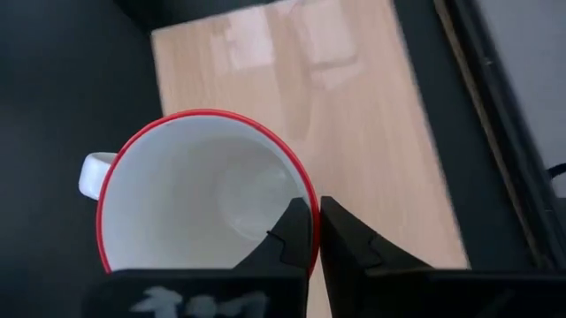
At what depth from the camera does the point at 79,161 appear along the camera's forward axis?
27.1cm

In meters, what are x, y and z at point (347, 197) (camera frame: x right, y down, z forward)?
(0.046, 0.027, 0.213)

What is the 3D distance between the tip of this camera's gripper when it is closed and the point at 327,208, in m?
0.016

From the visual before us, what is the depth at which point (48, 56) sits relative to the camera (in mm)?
286

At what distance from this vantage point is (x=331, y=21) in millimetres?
232

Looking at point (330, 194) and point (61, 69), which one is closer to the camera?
point (330, 194)

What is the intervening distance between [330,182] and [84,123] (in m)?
0.241

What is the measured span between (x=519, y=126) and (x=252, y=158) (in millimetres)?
246

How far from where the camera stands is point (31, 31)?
290 mm

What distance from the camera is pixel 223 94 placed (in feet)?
0.740

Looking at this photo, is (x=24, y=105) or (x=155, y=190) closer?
(x=155, y=190)

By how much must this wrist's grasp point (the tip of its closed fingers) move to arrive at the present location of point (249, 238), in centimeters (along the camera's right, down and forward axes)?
(-2.8, 2.0, 3.6)

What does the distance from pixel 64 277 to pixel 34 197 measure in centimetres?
8.0

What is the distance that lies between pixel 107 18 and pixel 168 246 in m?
0.277

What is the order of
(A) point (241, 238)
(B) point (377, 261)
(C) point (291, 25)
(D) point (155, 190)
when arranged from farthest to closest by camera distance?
(C) point (291, 25)
(A) point (241, 238)
(D) point (155, 190)
(B) point (377, 261)

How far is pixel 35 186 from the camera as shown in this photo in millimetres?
269

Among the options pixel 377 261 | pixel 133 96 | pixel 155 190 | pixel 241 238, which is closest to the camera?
pixel 377 261

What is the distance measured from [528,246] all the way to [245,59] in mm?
280

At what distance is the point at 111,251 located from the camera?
10.8 cm

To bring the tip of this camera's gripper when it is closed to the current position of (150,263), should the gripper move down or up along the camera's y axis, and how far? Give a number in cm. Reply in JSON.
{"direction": "down", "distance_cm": 2.4}

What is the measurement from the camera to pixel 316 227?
0.090 meters

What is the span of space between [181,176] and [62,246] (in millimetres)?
216

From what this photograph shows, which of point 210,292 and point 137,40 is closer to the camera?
point 210,292

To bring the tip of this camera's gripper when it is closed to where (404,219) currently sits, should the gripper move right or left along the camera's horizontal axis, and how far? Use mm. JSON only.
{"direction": "right", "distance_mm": 78}

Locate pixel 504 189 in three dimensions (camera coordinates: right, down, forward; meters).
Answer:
(0.190, 0.025, 0.247)

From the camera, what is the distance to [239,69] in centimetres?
22.8

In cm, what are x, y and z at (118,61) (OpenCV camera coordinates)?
(-16.4, -9.9, 28.3)
